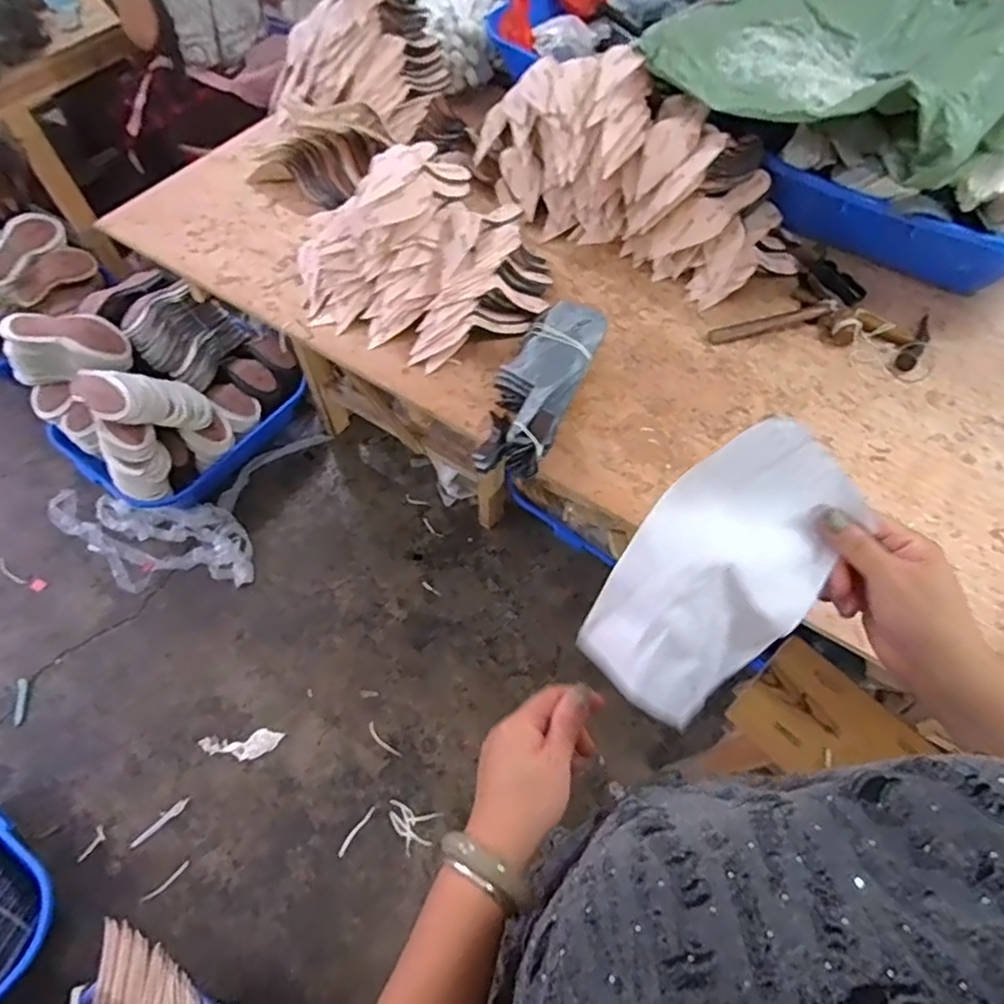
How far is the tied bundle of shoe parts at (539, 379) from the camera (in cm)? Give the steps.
Opposite edges: (570, 302), (488, 471)
Real size ≈ 29.4 cm
Size in pixels = √((570 − 488)² + (471 − 302)²) = 188 px
Focal length ≈ 610 px
Depth = focal length × real size / size in pixels = 610 × 29.4 / 188 = 95.4 cm
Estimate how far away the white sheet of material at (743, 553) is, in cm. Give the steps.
Opposite edges: (832, 456), (609, 680)
Real size ≈ 20.8 cm
Size in pixels = √((832 − 609)² + (680 − 456)²) = 316 px
Depth = focal length × real size / size in pixels = 610 × 20.8 / 316 = 40.2 cm
